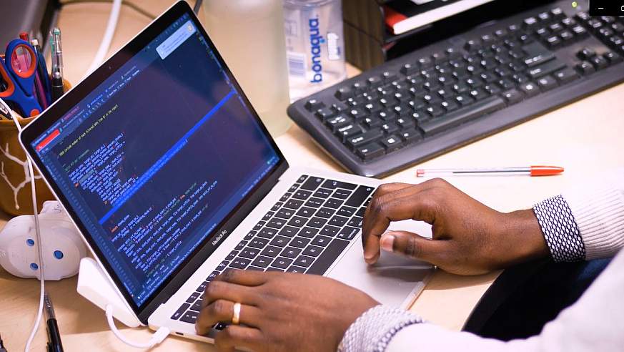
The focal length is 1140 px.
A straight line from the keyboard key seen at (328, 257) to the spacebar key seen at (462, 115) would be 258 mm long.
